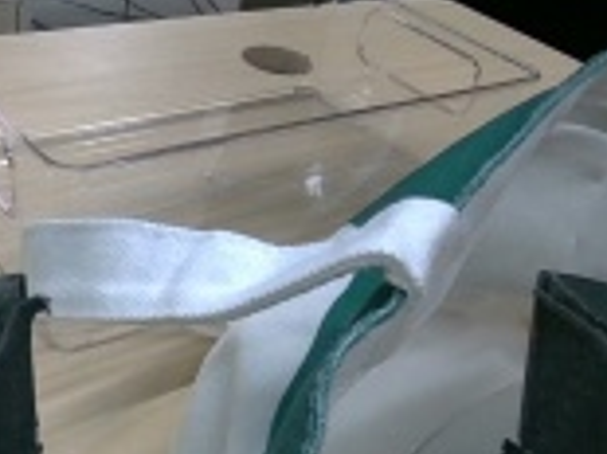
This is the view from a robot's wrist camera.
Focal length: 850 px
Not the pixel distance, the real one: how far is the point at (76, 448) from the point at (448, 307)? Approximately 15.0 centimetres.
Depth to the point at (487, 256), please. The depth is 29.7 centimetres.
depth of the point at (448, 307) Roughly 33.5 centimetres from the viewpoint.
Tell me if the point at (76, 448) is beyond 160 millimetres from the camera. Yep.
